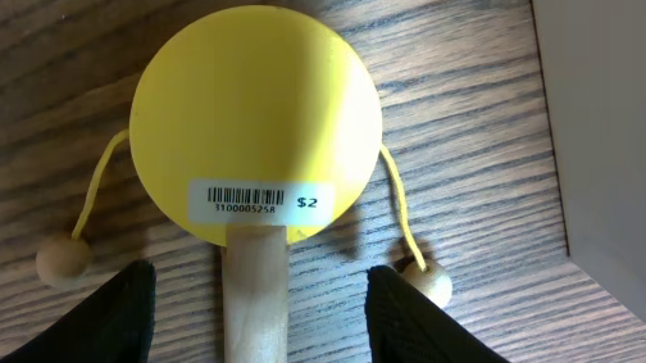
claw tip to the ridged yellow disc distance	0.043 m
